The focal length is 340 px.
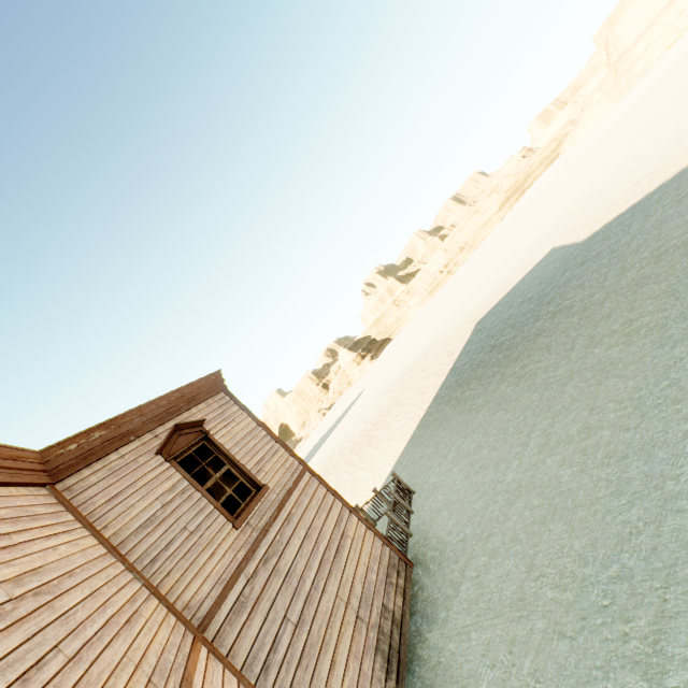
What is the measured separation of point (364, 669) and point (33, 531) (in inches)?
221

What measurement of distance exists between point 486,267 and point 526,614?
4433 cm

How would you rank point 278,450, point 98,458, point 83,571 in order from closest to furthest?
1. point 83,571
2. point 98,458
3. point 278,450

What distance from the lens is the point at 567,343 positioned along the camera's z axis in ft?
35.6

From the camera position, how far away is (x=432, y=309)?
65688mm

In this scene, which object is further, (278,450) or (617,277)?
(617,277)

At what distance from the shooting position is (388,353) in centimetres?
7506

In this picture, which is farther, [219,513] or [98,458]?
[219,513]

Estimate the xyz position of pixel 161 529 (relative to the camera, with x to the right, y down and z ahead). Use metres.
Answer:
(-2.90, 2.95, 5.47)

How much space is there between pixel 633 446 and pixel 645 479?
2.59ft

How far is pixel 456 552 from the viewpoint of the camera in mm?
7766

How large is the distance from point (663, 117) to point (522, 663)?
111 ft

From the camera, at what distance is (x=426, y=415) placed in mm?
17500

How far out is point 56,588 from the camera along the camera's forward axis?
320cm

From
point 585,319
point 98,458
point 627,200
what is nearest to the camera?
point 98,458

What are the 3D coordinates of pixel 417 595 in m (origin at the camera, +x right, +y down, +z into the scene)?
(1.66, 5.66, 7.76)

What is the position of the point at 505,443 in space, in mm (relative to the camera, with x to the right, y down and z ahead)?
(4439, 2728, 9438)

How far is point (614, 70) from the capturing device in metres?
58.8

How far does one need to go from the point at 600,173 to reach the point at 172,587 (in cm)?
3675

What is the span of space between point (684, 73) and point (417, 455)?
42458 millimetres

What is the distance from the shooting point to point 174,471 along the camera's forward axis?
251 inches

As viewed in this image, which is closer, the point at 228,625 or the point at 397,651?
the point at 228,625

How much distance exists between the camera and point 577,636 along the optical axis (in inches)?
178
